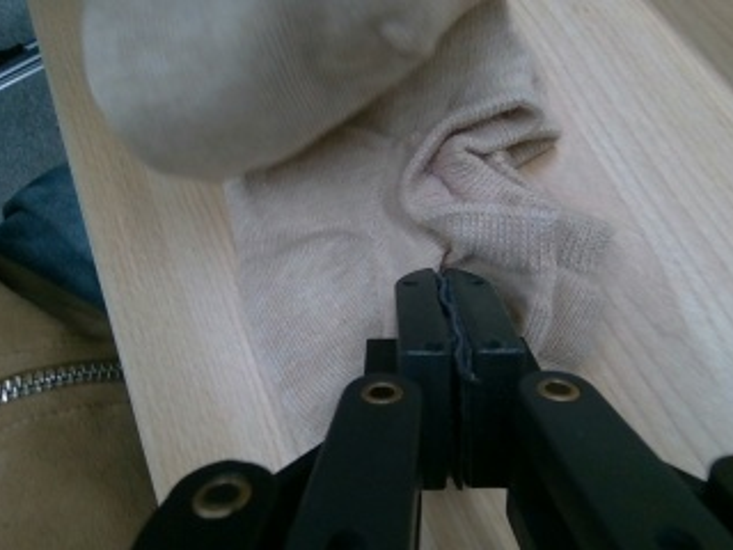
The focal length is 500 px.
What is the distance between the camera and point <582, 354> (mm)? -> 100 mm from the camera.
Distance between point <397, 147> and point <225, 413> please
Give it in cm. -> approx 7.6 cm
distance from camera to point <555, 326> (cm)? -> That's 9.6 cm.
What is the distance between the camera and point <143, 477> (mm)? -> Around 155 mm.
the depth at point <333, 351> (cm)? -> Around 10.6 cm.
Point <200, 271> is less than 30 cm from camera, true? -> yes
